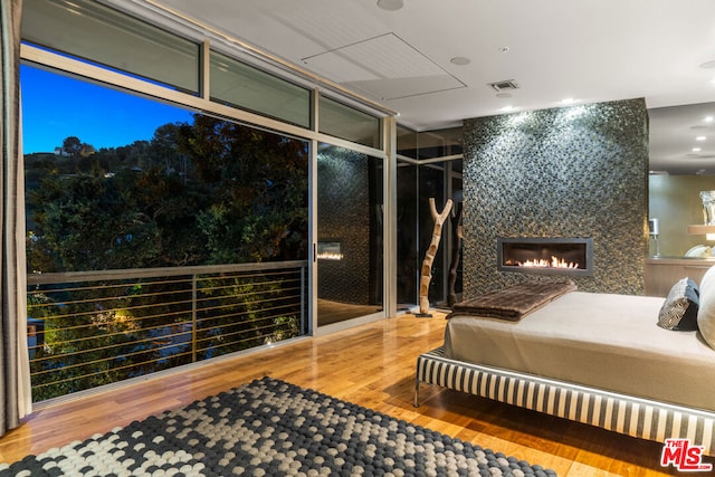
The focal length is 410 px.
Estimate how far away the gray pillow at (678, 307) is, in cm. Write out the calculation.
Edges: (685, 277), (685, 331)
Physical size: about 30.4 cm
Size in the image = 331 - 277 = 54 px
Distance = focal length * physical size / size in the image = 410 * 30.4 / 54 = 230.8 cm
